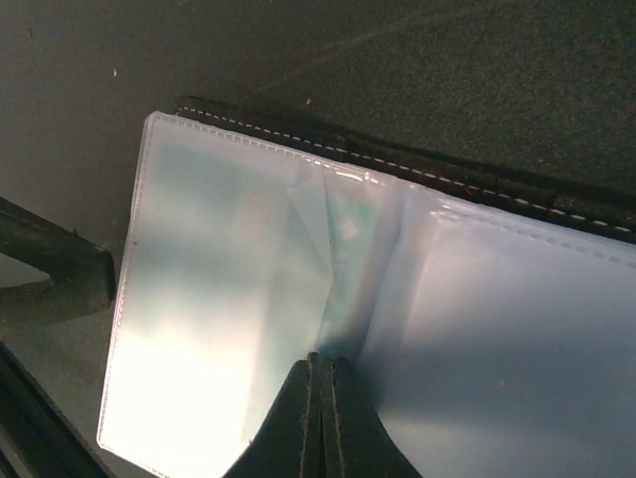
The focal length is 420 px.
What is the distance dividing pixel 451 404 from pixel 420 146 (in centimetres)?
5.1

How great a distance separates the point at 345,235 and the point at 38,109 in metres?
0.149

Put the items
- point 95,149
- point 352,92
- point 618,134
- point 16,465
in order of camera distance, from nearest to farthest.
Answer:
point 618,134 < point 352,92 < point 95,149 < point 16,465

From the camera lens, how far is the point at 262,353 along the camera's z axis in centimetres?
9.6

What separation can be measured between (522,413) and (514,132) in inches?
2.02

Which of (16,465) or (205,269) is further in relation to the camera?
(16,465)

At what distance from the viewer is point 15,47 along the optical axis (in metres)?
0.168

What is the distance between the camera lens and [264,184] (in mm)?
93

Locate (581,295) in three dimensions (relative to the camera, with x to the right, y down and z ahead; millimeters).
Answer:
(44, 9, 69)

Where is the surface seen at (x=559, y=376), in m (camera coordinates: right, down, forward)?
(0.042, 0.024, 0.073)

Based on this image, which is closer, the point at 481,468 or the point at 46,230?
the point at 481,468

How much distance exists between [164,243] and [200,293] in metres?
0.017

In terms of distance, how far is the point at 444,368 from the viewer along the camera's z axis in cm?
8.2

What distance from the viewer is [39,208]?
16.6 cm

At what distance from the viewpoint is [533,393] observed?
7.6cm

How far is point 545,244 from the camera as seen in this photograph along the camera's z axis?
72 millimetres

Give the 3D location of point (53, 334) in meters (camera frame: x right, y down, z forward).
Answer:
(-0.109, 0.039, 0.168)

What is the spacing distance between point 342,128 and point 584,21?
0.155ft

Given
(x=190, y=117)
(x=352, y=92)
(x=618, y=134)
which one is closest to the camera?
(x=618, y=134)

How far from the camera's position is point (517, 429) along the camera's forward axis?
0.075m

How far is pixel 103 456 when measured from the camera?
15.6cm

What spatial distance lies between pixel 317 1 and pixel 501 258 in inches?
2.74

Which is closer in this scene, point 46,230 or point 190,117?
point 46,230
